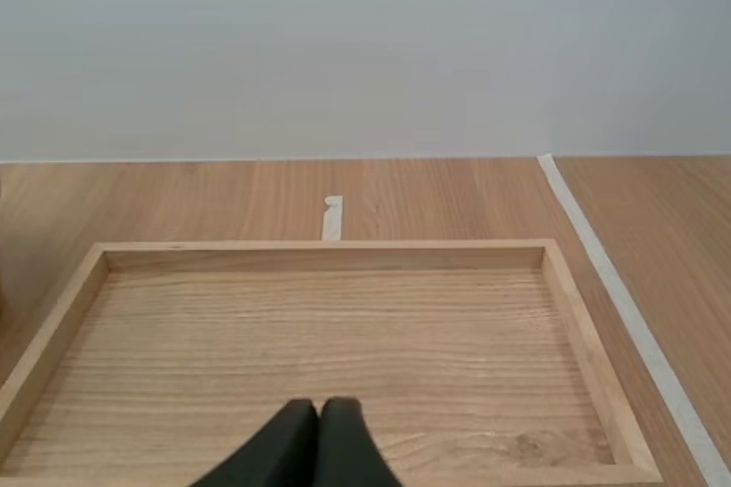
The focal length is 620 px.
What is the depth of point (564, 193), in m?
0.443
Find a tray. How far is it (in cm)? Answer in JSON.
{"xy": [171, 347], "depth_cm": 29.9}
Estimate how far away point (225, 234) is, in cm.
39.6
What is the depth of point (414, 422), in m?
0.263
